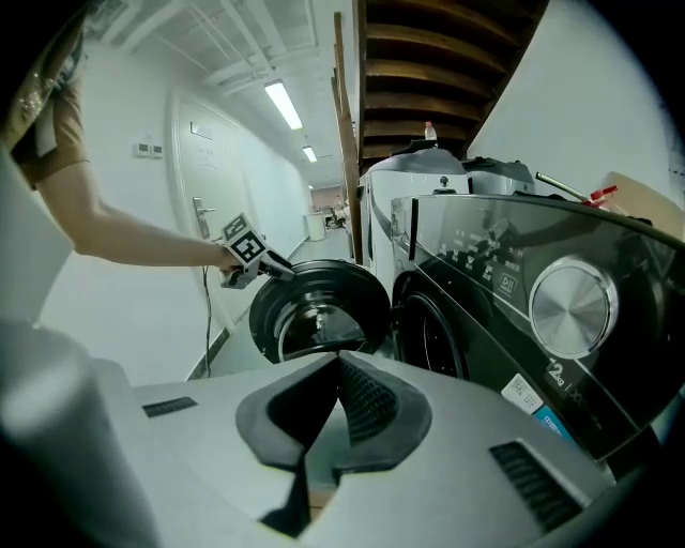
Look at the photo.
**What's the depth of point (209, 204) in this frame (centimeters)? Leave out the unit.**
113.5

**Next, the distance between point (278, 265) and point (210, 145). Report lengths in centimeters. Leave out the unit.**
175.0

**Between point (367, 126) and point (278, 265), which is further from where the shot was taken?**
point (367, 126)

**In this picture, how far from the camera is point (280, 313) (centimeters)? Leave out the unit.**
43.2

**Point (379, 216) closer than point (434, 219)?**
No

